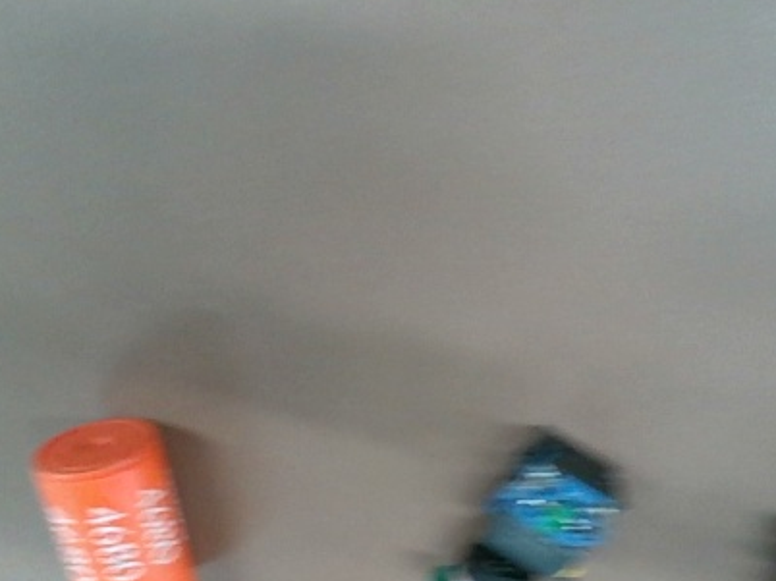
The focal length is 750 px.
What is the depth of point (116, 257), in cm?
27.1
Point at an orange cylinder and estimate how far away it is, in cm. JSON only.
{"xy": [103, 477], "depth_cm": 27.4}
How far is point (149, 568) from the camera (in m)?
0.294
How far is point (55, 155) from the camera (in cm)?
25.8
